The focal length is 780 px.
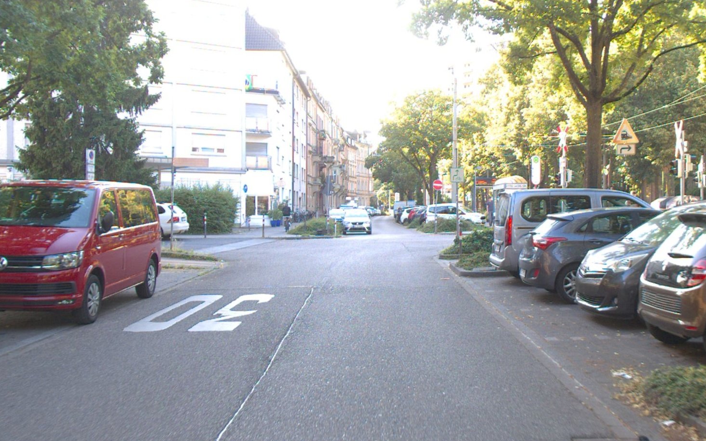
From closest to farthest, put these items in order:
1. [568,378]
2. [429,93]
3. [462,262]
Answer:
[568,378]
[462,262]
[429,93]

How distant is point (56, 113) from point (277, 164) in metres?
30.6

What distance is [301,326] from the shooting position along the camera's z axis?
410 inches

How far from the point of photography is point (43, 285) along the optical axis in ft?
33.7

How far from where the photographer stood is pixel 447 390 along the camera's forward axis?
6.82 metres

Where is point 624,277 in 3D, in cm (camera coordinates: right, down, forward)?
(349, 70, 985)

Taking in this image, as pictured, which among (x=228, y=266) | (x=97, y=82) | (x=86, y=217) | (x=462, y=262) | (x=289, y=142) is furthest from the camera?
(x=289, y=142)

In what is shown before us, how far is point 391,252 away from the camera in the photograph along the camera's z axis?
2502cm

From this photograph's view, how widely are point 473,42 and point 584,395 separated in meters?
13.7

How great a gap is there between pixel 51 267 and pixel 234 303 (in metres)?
3.25

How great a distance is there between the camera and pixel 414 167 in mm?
77892

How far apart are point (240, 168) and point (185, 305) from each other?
151ft

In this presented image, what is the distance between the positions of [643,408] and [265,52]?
215ft

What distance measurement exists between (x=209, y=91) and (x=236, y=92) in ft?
6.82

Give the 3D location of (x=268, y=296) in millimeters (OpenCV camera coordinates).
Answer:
(-1466, 1265, 13649)

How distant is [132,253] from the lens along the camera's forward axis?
1271 centimetres

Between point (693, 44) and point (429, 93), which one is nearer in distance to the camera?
point (693, 44)

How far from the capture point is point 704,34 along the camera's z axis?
1876 centimetres

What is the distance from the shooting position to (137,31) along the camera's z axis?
23385 millimetres

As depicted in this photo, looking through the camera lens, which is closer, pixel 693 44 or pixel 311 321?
pixel 311 321

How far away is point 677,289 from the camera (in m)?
7.83

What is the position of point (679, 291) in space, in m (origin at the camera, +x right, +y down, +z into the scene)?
(3.33, 0.69, 7.80)

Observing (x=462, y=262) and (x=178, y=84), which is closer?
(x=462, y=262)
